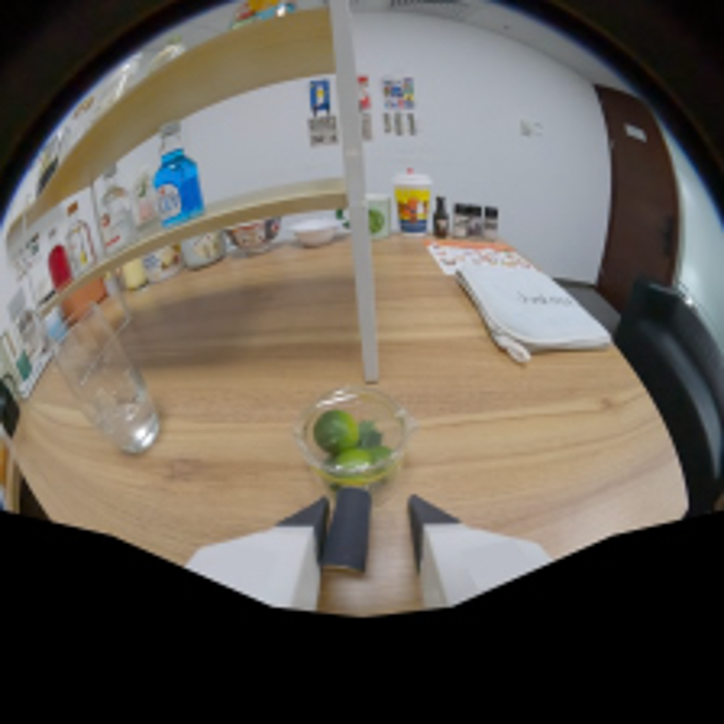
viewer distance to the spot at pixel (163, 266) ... 528 millimeters
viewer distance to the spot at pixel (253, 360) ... 284 millimeters
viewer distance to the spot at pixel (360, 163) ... 129 millimeters
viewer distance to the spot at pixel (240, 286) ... 443 millimeters
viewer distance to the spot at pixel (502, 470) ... 173 millimeters
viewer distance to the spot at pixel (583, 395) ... 212 millimeters
